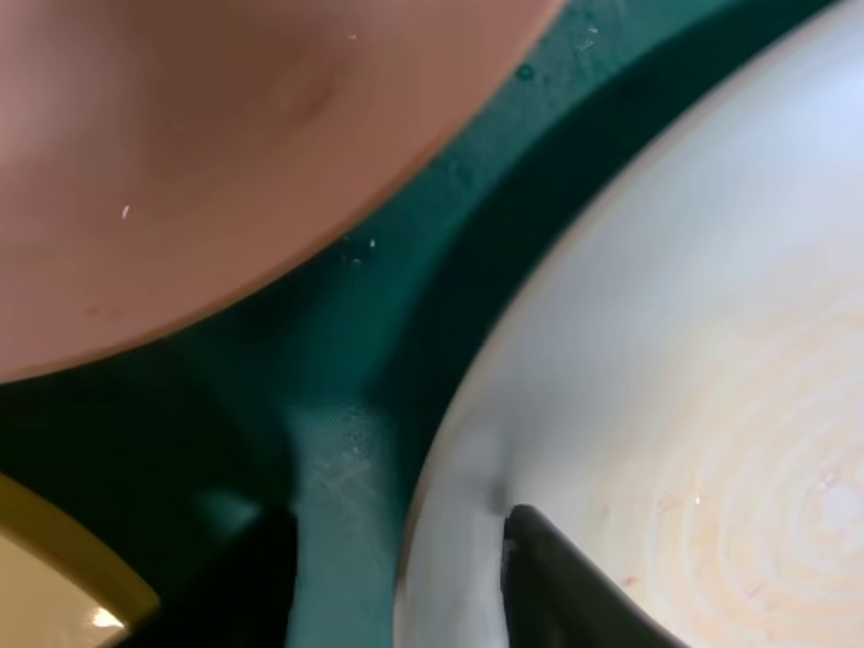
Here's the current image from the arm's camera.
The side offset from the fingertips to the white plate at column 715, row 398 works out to 0.056 m to the right.
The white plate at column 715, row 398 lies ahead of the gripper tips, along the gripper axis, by 0.015 m.
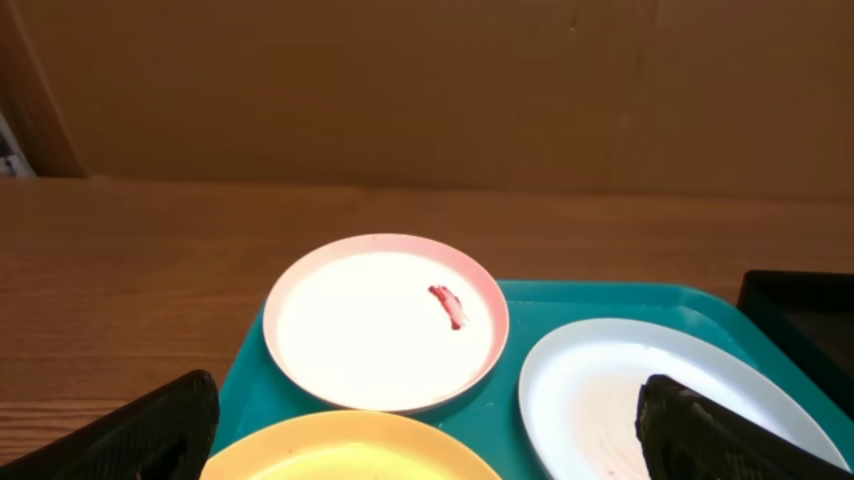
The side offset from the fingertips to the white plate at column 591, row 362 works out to 0.122 m to the right.
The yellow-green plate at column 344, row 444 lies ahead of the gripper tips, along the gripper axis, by 0.105 m.
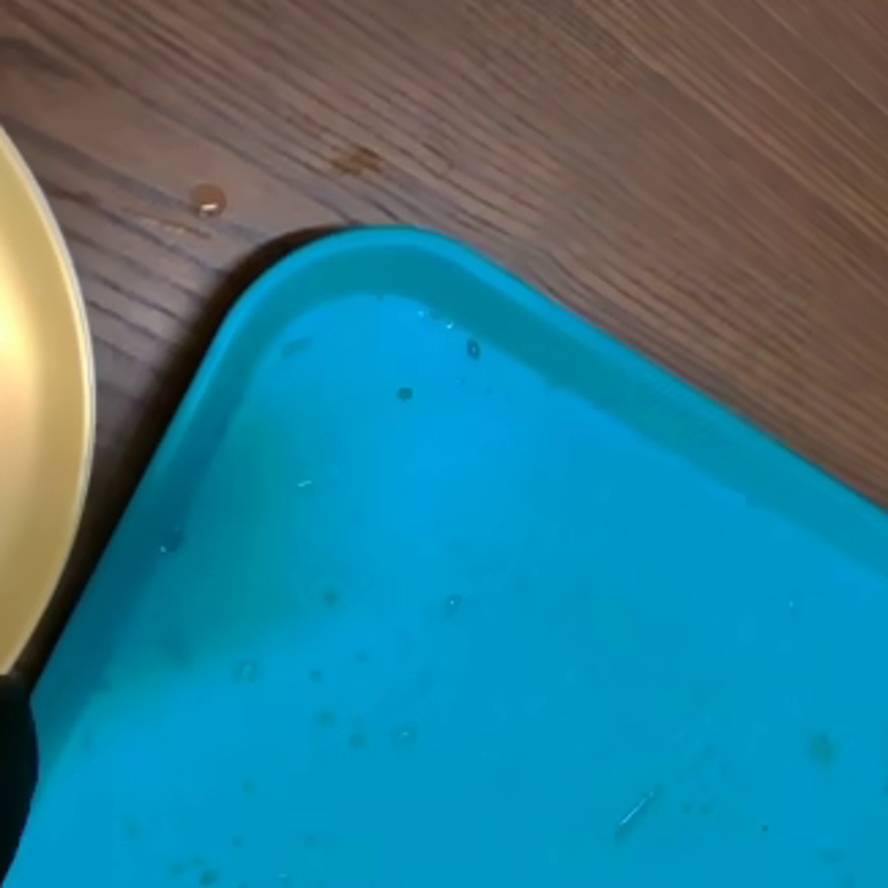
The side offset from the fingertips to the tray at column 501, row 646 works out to 0.010 m to the right.
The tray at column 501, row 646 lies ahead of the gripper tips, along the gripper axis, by 0.126 m.
